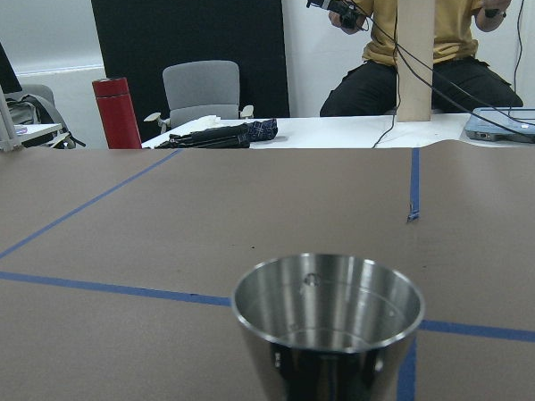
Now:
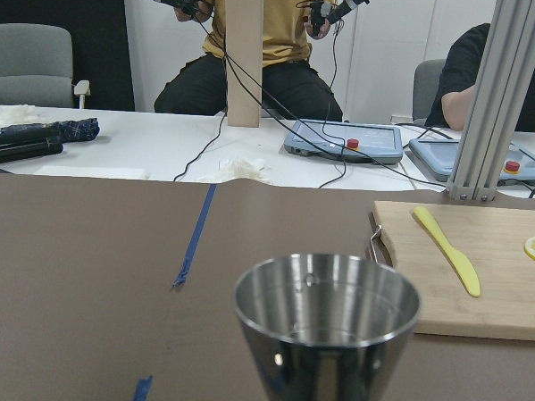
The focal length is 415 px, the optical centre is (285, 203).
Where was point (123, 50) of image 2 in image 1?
[282, 75]
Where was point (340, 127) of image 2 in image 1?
[530, 111]
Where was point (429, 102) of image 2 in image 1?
out of view
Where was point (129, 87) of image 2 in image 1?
[286, 109]
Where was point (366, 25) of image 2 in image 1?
[534, 20]
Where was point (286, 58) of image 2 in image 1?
[452, 55]
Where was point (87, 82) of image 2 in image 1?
[251, 107]
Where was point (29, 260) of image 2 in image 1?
[260, 202]
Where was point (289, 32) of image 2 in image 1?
[455, 28]
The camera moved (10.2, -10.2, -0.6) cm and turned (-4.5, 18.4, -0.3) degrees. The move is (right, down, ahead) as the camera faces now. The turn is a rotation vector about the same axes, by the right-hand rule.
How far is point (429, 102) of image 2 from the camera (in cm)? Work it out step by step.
Match in image 1: out of view, so can't triangulate
Depth ≈ 170.4 cm
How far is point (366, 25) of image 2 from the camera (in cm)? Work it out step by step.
Match in image 1: (534, 20)
Lens distortion: small
Without the rotation = (534, 20) rotated by (4.5, -18.4, 0.3) degrees = (384, 6)
Shift in y = 6 - 25 = -19 px
Pixels from centre = 6 - 203 = -197 px
Depth = (focal length * move down - pixels from centre * move ahead) / shift = (415 * (-10.2) - (-197) * (-0.6)) / (-19) = (-4233 - 118.2) / (-19) = -4351.2 / (-19) = 229.0 cm
